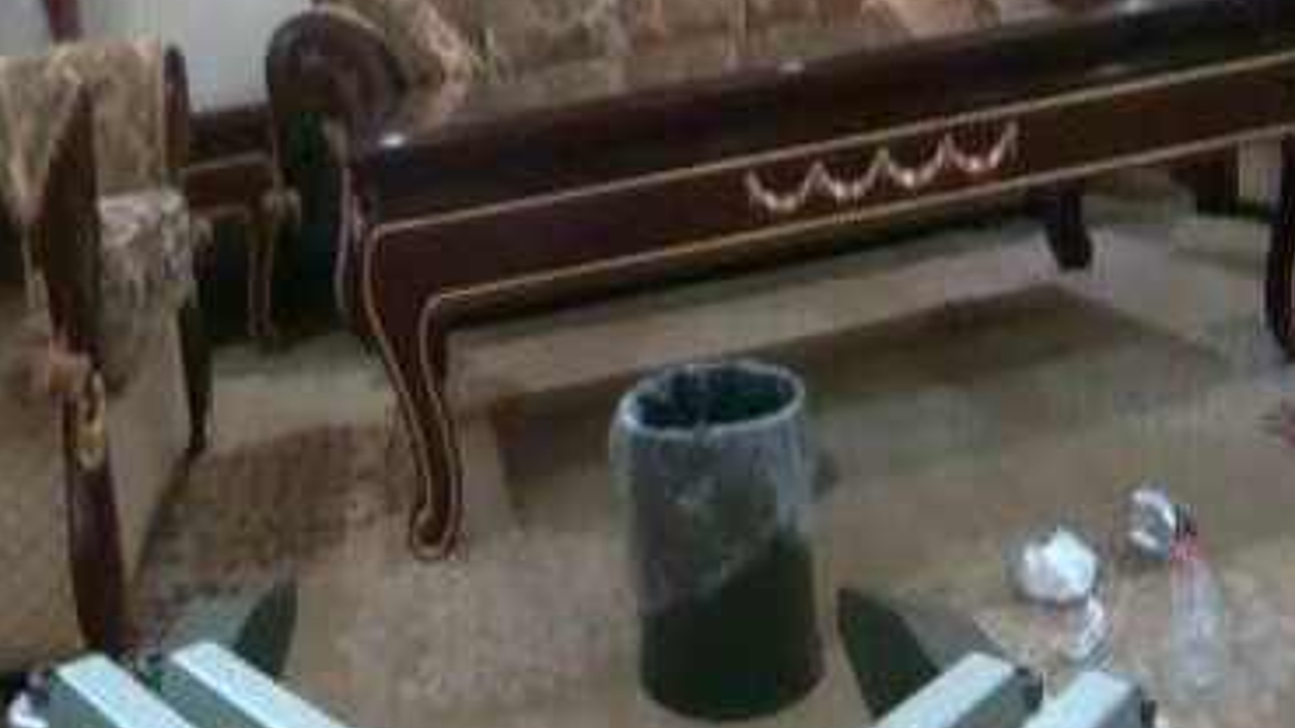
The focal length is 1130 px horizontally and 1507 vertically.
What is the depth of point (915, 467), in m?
1.791
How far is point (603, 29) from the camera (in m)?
3.229
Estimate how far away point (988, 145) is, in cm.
179.2
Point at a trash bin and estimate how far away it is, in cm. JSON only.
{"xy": [712, 435], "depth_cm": 125.6}
